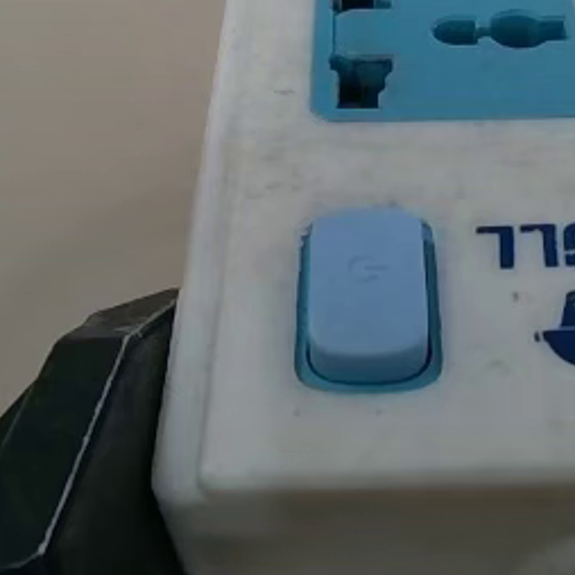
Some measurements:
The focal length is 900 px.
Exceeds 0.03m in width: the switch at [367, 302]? No.
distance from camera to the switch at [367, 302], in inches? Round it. 3in.
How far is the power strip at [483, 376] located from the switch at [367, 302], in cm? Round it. 1cm.
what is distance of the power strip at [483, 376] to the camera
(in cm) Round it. 8cm.
